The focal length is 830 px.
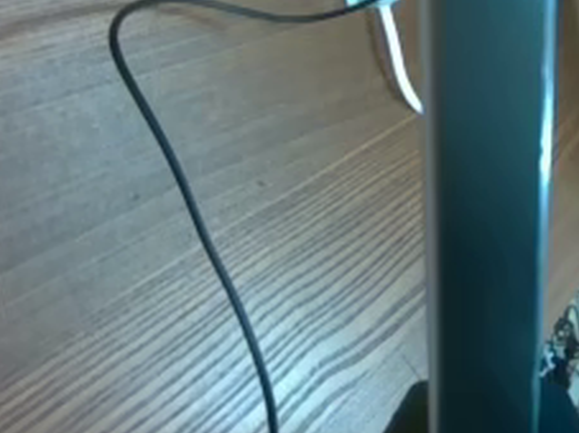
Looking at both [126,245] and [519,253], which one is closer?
[519,253]

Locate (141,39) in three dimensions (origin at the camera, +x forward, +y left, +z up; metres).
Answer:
(0.455, 0.075, 0.093)

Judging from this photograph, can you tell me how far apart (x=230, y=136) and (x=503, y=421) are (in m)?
0.438

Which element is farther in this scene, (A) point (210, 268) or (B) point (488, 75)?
(A) point (210, 268)

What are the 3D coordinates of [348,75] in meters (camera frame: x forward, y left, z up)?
(0.579, -0.041, 0.099)

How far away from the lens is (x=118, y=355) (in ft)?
1.460

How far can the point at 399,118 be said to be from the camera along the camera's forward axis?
621mm

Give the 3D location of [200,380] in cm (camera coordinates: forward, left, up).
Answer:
(48.3, 4.4, -8.8)

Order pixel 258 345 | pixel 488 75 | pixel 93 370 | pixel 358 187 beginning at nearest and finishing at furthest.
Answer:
1. pixel 488 75
2. pixel 93 370
3. pixel 258 345
4. pixel 358 187

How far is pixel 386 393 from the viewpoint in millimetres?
606

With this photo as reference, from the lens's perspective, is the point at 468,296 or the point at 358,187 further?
the point at 358,187

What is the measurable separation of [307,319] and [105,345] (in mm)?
145

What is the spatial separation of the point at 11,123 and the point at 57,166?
0.029 meters

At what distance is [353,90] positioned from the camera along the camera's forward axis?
58.3 centimetres

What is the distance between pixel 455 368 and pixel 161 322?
16.00 inches

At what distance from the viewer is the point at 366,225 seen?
0.590 m

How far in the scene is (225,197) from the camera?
0.497 metres

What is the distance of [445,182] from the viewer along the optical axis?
6.1cm

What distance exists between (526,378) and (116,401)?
398mm

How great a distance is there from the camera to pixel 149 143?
457 millimetres

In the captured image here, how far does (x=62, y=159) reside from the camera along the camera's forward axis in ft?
1.385

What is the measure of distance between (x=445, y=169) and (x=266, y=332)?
0.464 metres

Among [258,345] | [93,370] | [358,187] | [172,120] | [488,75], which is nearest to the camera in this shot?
[488,75]
